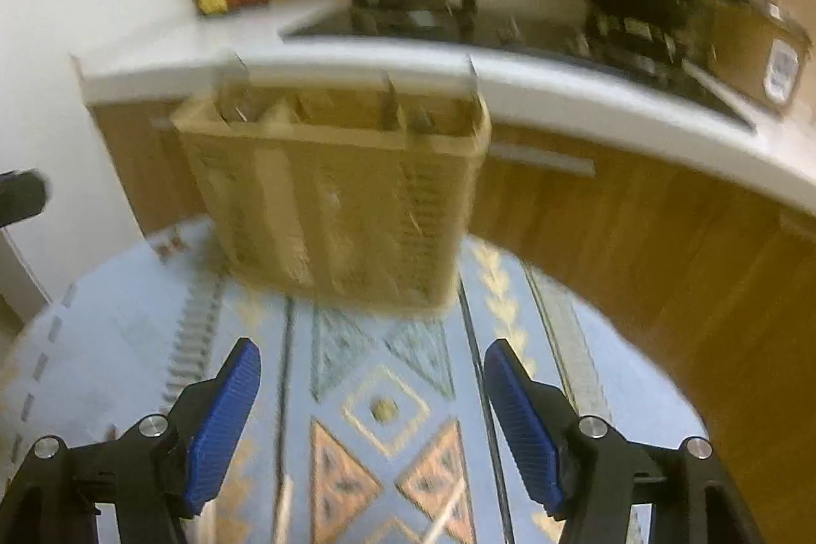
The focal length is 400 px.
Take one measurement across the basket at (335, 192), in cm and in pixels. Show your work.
True size ≈ 16.0 cm
Edge pixels: (317, 300), (334, 85)
Size in the image = √((334 - 317)² + (300 - 85)²) = 216 px
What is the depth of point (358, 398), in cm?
25.1
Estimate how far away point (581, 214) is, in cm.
49.0
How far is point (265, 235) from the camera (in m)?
0.274
